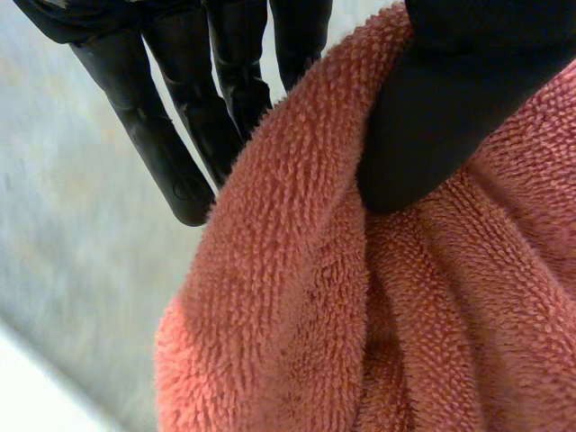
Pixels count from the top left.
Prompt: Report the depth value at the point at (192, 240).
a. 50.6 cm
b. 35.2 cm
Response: a.

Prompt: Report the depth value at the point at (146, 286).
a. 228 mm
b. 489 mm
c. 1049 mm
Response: b.

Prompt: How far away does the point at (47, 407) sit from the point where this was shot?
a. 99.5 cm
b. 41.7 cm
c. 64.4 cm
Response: b.

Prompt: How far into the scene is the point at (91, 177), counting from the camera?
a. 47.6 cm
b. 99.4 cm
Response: a.

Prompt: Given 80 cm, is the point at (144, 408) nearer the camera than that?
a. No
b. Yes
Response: b.

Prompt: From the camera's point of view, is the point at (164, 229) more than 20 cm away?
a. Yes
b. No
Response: a.

